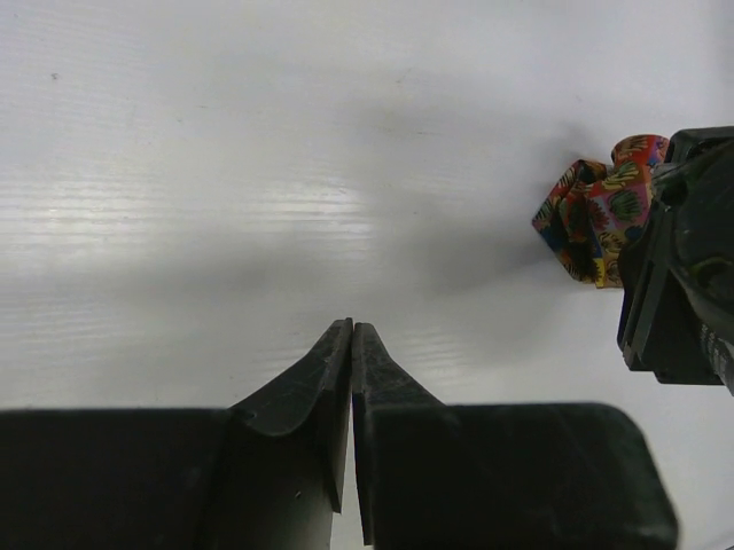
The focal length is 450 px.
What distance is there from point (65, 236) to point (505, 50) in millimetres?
241

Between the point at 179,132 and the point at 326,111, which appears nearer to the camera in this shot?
the point at 179,132

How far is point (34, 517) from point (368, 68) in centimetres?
22.8

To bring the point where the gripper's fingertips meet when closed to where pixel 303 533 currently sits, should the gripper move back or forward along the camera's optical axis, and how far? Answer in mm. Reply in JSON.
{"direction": "back", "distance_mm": 86}

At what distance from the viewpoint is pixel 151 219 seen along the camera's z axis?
0.606 ft

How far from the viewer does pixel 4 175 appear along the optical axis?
164 millimetres

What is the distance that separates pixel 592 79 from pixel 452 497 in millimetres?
323

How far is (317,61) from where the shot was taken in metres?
0.21

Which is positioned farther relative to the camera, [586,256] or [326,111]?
[586,256]

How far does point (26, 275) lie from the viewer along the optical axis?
0.550 feet

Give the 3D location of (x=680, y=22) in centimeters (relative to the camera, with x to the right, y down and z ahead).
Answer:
(22.1, -18.5, 31.6)

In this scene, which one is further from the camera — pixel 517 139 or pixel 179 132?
pixel 517 139

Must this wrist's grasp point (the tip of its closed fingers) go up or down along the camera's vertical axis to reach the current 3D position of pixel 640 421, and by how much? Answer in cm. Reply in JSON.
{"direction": "down", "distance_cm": 8.5}

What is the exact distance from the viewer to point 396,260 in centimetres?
23.3

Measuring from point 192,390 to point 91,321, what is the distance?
0.161ft

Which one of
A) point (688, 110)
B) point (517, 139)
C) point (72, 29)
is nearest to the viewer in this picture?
point (72, 29)

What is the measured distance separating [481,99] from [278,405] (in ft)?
0.74

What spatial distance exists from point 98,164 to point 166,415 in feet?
0.59

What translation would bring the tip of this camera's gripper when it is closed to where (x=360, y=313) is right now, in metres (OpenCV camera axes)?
(0.001, 0.000, 0.076)

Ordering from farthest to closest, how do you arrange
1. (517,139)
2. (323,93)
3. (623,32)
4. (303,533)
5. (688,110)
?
(688,110) > (623,32) > (517,139) > (323,93) > (303,533)

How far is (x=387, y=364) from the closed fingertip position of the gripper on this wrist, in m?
0.05

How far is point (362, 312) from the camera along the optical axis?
226 millimetres

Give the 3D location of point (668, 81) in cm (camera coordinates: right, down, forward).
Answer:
(21.1, -14.2, 31.4)

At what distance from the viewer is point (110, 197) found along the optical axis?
17.8 cm

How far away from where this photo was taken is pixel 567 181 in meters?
0.27

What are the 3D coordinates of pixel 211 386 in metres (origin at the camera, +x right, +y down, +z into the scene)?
(-0.070, 0.047, 0.198)

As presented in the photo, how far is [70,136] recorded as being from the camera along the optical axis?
0.17 meters
